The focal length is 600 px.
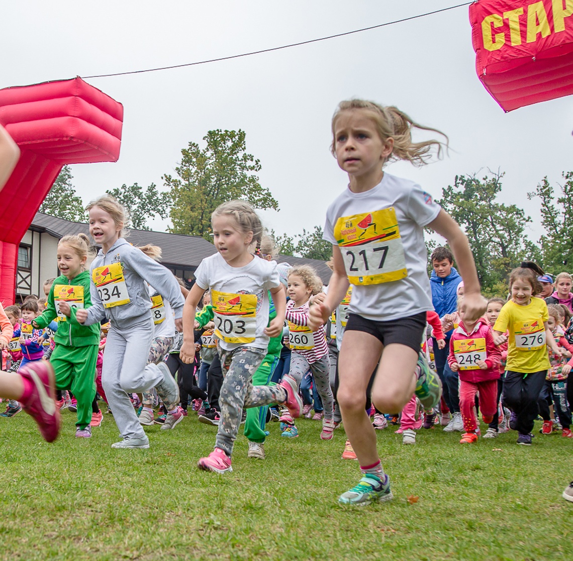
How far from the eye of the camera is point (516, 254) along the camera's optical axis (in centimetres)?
6241

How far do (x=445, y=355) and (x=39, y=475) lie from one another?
574 cm

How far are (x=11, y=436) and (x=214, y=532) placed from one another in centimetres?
413

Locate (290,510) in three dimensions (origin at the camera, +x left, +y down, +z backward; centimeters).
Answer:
(-2, 107, -278)

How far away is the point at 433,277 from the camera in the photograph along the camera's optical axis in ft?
26.7

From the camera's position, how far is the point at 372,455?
3.17 metres

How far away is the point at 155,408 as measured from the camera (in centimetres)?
972

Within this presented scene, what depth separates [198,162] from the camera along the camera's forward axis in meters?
47.9

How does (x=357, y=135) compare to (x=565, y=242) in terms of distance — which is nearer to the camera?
(x=357, y=135)

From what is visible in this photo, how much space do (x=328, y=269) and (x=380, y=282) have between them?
54.5 meters

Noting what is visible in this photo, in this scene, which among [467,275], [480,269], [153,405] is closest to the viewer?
[467,275]

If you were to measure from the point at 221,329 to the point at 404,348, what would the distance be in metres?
1.92

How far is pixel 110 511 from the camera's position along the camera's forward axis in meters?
2.58

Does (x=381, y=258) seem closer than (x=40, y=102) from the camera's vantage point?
Yes

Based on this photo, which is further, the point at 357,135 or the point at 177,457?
the point at 177,457

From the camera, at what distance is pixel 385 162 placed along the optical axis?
135 inches

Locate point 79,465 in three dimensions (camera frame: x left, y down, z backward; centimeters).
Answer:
(130, 117, -378)

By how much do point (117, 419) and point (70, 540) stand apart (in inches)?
119

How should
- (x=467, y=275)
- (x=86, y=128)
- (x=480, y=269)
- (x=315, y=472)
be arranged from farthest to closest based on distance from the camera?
(x=480, y=269), (x=86, y=128), (x=315, y=472), (x=467, y=275)

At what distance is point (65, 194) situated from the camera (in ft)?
256

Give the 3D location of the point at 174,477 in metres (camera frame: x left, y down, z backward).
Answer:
(0.65, 1.15, -3.49)

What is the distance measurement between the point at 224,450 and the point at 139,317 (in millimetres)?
1806

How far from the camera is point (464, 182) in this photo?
239 ft
